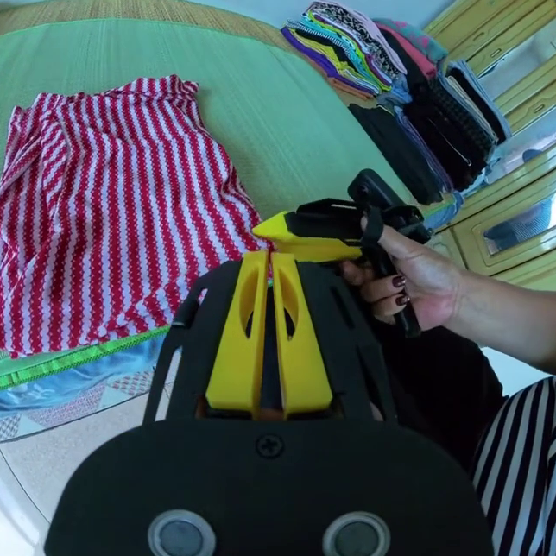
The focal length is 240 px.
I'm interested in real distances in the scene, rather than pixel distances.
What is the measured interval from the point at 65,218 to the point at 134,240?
8.1 centimetres

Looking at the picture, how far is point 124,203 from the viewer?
0.753 ft

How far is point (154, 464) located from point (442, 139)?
1.237m

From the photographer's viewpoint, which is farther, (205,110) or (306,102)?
(306,102)

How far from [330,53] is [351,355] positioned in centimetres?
98.2

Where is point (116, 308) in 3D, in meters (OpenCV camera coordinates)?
(-0.151, 0.031, 0.198)

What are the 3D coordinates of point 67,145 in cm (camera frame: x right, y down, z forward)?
(-25.1, -15.5, 19.5)

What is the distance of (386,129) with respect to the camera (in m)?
0.691

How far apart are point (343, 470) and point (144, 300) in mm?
219

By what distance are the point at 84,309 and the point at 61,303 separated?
0.90 inches

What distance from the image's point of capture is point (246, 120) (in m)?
0.388

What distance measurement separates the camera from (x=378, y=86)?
2.495 ft

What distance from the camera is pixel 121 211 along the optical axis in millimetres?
226

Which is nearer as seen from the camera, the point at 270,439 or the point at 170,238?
the point at 270,439

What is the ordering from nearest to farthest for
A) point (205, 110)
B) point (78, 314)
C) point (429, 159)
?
point (78, 314) → point (205, 110) → point (429, 159)

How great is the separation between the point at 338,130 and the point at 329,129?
0.121 ft

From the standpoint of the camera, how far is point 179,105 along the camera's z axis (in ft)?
0.996

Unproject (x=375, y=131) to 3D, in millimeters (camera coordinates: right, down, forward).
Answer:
(321, -467, 662)

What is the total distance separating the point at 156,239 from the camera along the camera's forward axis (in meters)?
0.238

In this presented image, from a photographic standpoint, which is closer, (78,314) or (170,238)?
(78,314)

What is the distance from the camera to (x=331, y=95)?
2.110 feet

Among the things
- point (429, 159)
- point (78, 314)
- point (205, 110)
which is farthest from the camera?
point (429, 159)

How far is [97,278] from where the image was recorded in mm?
195
